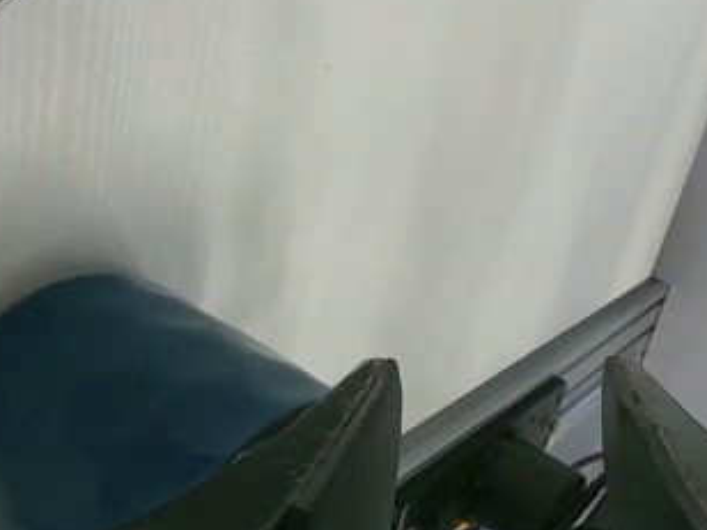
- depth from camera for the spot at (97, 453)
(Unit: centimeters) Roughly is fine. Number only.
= 22
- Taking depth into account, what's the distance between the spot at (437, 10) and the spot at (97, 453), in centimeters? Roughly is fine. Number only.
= 20
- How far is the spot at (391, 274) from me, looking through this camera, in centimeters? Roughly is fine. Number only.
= 40
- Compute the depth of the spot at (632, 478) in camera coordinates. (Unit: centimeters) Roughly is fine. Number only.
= 10
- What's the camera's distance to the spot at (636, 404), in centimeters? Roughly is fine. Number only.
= 11
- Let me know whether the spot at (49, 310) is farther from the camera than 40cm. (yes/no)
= no
